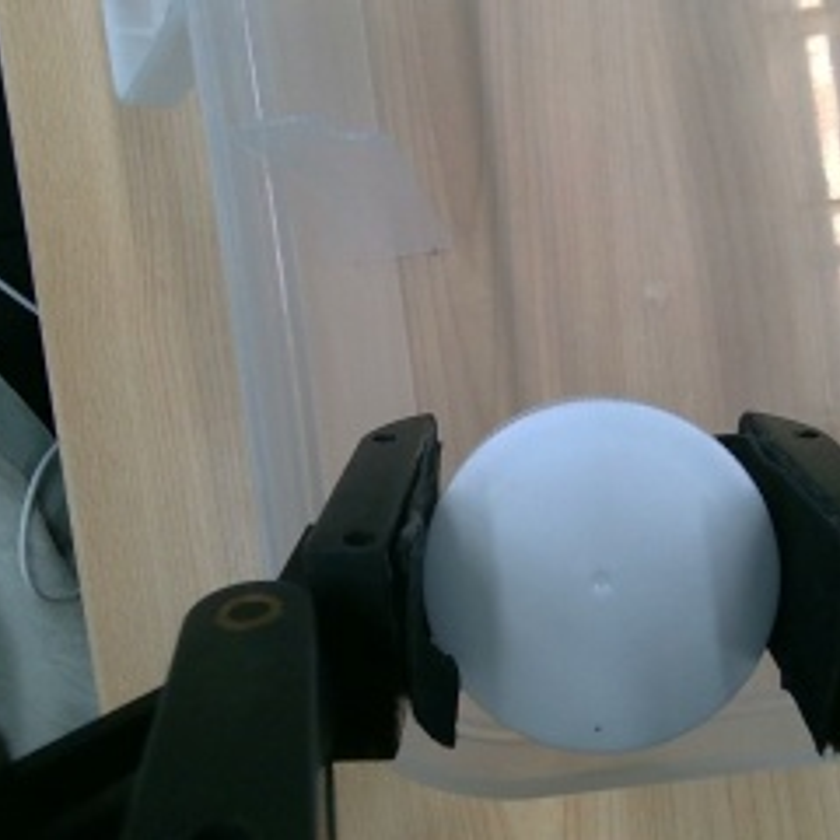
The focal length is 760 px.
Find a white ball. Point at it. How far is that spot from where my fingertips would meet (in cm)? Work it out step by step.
Where the fingertips would meet: pixel (583, 464), depth ≈ 11.2 cm
White ball: pixel (600, 544), depth ≈ 8.4 cm
Ahead = object depth - fingertip depth = 8.4 - 11.2 = -2.8 cm
Right of the fingertips ≈ 0.0 cm
Down from the fingertips ≈ 0.7 cm
Straight-line distance = sqrt(ahead^2 + right^2 + down^2) = sqrt((-2.8)^2 + 0.0^2 + 0.7^2) = 2.9 cm
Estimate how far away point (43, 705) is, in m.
0.269
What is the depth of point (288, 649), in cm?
6.3
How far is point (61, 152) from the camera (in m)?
0.208
